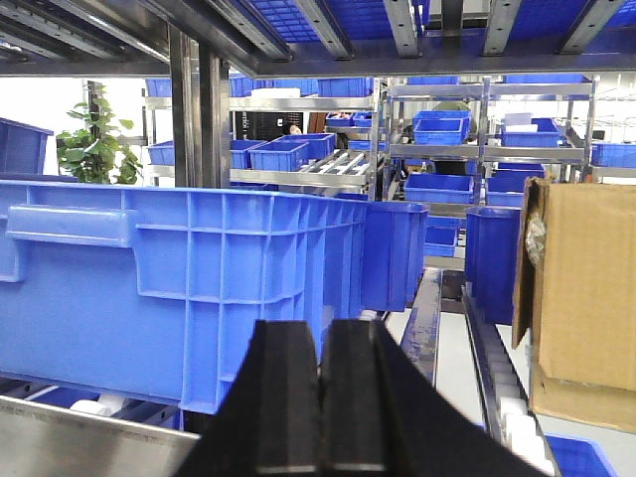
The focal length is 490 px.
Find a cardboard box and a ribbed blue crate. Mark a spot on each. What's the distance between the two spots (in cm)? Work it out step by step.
Cardboard box: at (586, 288), depth: about 39.1 cm
Ribbed blue crate: at (190, 288), depth: about 34.8 cm
Gap in the image plane: about 29.8 cm
Depth gap = 39.1 - 34.8 = 4.3 cm
Straight-line distance = sqrt(gap in the image plane^2 + depth gap^2) = sqrt(29.8^2 + 4.3^2) = 30.1 cm
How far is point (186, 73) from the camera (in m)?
1.01
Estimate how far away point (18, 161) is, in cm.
125.7
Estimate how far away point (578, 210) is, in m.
0.40
